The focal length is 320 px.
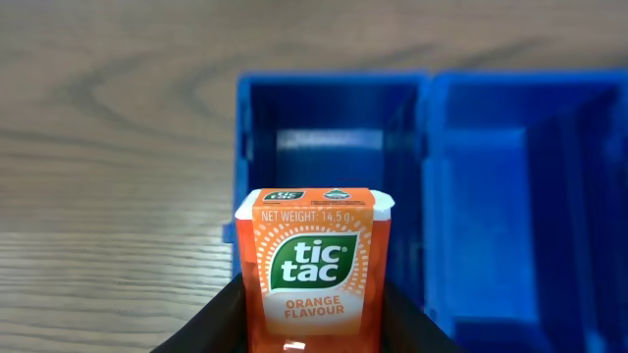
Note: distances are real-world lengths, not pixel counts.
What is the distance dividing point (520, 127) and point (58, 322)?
0.37m

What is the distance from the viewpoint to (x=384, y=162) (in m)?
0.23

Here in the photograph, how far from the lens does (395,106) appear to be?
191 mm

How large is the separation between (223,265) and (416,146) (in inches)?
6.28

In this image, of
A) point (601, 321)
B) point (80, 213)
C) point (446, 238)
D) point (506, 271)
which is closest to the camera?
point (446, 238)

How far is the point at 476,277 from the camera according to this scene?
22.1 cm

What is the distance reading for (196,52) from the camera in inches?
10.26

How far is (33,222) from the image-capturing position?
246mm

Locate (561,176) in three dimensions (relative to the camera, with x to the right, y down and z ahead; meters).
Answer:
(0.157, -0.001, 0.194)

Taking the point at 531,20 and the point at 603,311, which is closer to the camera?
the point at 603,311

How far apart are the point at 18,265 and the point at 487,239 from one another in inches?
13.83

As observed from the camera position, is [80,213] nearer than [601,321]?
No

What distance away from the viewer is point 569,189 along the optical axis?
18.9cm

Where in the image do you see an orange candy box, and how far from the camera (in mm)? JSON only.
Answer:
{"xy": [316, 265], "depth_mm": 70}

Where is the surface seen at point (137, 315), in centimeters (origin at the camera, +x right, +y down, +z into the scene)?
(-12.4, 10.1, 23.2)

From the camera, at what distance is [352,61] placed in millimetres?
252

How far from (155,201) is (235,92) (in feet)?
0.34

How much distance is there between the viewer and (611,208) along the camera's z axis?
0.16 m
